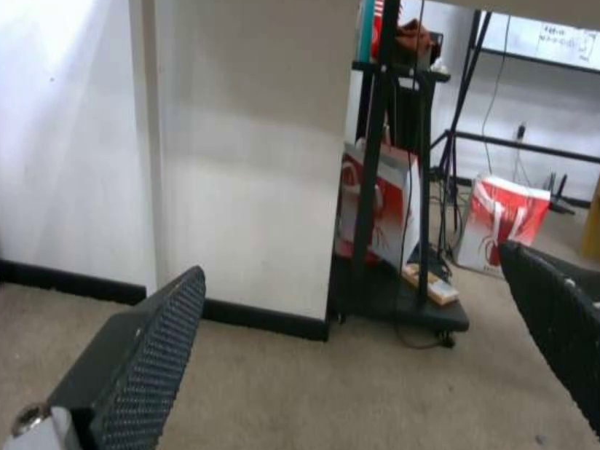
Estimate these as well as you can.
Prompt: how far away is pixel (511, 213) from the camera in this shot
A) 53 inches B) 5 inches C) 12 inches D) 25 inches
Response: A) 53 inches

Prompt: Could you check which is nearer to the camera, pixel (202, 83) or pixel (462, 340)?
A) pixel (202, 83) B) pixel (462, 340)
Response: A) pixel (202, 83)

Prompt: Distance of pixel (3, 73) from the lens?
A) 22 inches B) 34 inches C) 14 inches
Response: B) 34 inches

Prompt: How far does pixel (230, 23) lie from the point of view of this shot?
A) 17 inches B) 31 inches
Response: B) 31 inches

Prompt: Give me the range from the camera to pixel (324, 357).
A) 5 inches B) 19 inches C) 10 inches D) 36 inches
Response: D) 36 inches

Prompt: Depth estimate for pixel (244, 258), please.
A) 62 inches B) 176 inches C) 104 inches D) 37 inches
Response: D) 37 inches

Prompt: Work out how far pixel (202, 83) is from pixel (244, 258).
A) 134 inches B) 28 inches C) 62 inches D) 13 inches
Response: D) 13 inches

